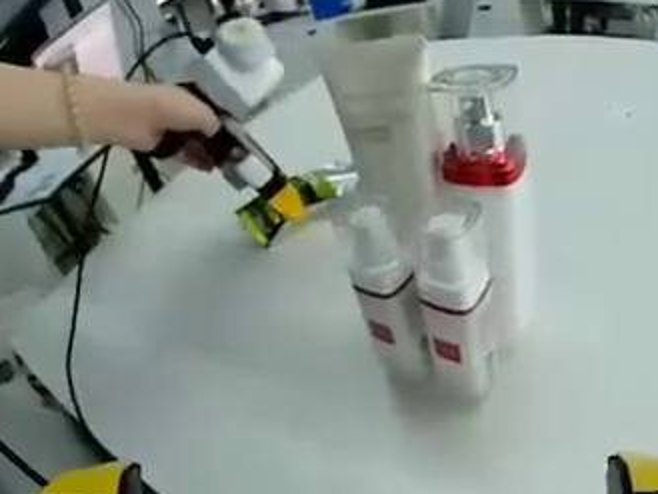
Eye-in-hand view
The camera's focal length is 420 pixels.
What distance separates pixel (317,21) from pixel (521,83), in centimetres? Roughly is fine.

247 centimetres

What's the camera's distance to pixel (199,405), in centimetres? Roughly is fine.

29 centimetres

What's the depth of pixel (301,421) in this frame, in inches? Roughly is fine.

10 inches

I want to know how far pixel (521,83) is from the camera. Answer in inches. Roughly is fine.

25 inches

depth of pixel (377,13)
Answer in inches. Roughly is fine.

93 inches

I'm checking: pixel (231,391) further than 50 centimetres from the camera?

No

